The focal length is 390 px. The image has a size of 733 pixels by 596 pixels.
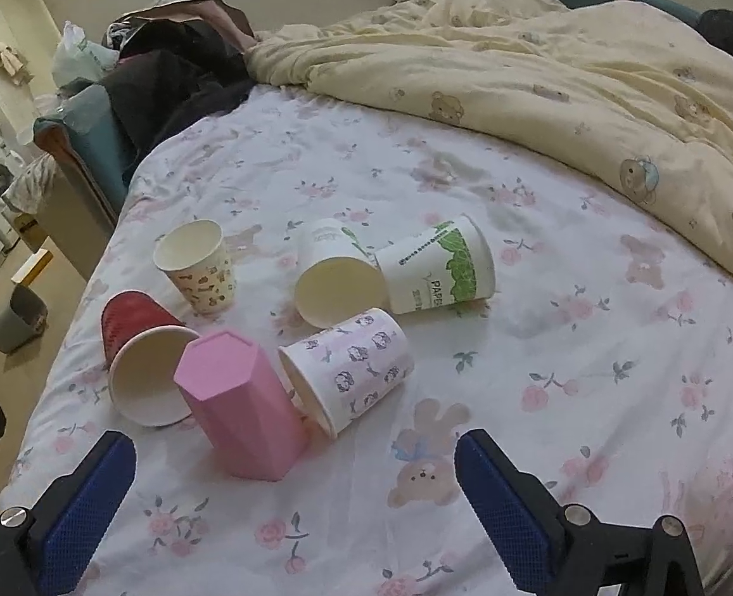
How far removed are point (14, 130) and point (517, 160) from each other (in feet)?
10.571

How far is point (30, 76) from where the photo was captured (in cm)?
182.6

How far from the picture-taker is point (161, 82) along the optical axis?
0.775 metres

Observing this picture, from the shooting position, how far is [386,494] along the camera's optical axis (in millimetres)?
220

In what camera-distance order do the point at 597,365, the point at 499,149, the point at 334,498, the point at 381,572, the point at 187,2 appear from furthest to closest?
the point at 187,2, the point at 499,149, the point at 597,365, the point at 334,498, the point at 381,572

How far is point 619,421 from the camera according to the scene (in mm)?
217

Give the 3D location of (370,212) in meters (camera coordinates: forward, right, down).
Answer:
(0.433, 0.006, -0.096)

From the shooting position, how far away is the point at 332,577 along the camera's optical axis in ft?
0.603

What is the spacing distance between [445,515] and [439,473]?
29 millimetres

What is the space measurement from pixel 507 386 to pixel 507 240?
0.517 ft

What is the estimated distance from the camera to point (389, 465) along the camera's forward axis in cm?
23.4

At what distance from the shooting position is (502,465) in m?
0.091

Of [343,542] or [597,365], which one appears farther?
[597,365]

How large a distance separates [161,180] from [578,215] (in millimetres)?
603

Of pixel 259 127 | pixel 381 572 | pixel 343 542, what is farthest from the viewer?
pixel 259 127

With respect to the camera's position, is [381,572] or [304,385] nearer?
[381,572]

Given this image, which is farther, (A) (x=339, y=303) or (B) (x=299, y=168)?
(B) (x=299, y=168)

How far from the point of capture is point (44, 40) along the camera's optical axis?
74.16 inches

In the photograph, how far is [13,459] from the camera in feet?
2.528

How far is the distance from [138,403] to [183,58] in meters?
1.065

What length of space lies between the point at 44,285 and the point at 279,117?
1.553 m

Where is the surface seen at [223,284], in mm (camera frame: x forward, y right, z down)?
(346, -133, -14)

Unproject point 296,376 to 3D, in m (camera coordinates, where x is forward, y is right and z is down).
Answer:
(0.231, -0.042, 0.048)
